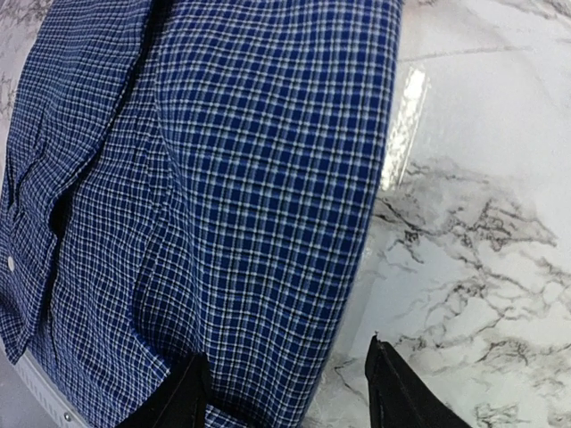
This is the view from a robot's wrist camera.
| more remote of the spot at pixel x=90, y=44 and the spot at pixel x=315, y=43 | The spot at pixel x=90, y=44. |
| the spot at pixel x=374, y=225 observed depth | 4.7 in. |
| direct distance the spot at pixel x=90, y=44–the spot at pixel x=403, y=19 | 7.7 in. |
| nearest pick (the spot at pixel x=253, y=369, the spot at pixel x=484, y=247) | The spot at pixel x=484, y=247. |
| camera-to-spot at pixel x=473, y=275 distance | 4.1 in. |
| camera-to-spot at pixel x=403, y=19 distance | 4.5 in. |
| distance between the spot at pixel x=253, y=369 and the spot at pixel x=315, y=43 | 5.5 in. |
